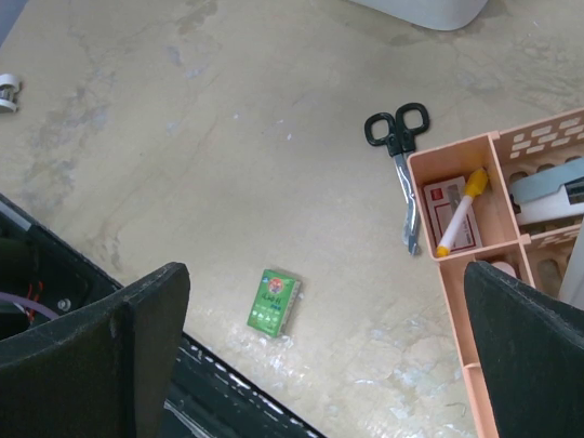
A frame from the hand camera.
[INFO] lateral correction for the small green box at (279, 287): left
